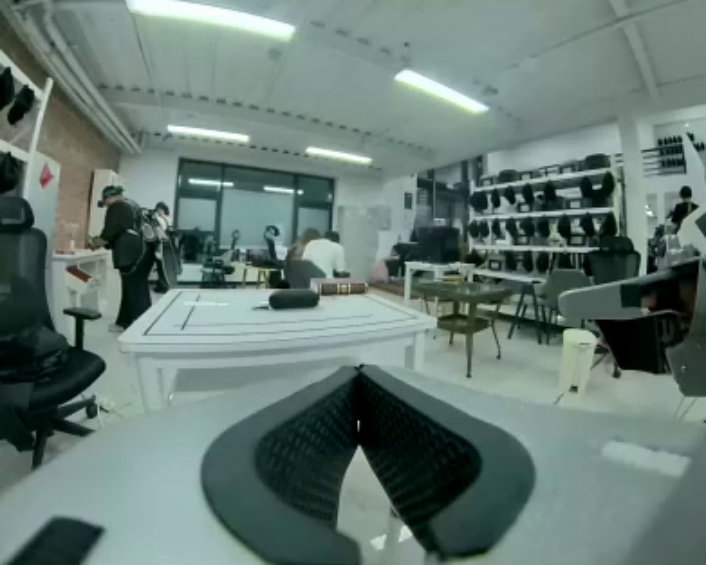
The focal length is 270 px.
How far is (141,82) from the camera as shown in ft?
7.837

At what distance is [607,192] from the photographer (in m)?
2.062

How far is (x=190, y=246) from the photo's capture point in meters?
4.638

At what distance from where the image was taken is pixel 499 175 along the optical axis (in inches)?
131.11

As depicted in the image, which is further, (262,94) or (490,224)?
(490,224)

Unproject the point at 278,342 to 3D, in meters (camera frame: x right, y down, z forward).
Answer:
(-0.164, 0.136, 0.607)

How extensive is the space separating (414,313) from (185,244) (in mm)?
5045

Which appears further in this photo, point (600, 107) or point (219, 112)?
point (219, 112)

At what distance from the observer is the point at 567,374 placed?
64.08 inches

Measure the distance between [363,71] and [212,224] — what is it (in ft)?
12.077

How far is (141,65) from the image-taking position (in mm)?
2056

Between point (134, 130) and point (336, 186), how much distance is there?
13.079 feet

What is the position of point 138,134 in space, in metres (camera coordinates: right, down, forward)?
(-3.897, -2.451, 3.657)

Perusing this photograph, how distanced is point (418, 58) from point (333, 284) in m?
2.561

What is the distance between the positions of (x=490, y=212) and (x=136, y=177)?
591.6cm

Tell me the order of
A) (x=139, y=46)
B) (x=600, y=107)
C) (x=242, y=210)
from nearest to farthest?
(x=139, y=46) < (x=600, y=107) < (x=242, y=210)

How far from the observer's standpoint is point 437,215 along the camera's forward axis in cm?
525.2

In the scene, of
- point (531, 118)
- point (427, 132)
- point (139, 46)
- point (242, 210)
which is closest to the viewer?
point (139, 46)

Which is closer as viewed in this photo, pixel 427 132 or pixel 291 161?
pixel 427 132

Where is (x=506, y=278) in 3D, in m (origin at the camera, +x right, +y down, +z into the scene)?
(2.175, 0.009, 3.592)

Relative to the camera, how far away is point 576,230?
251.1 cm

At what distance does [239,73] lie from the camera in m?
2.449

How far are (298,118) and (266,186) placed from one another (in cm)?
153.4
